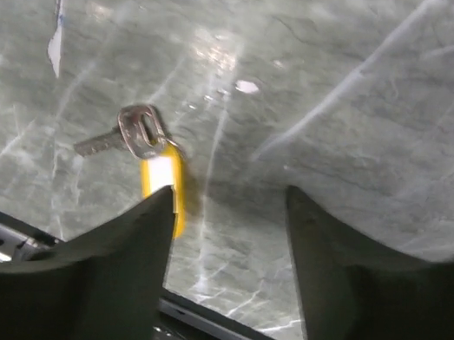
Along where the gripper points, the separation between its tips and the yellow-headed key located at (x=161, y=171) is 1.3 cm.
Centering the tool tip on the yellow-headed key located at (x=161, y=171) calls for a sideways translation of 3.2 cm to the left.
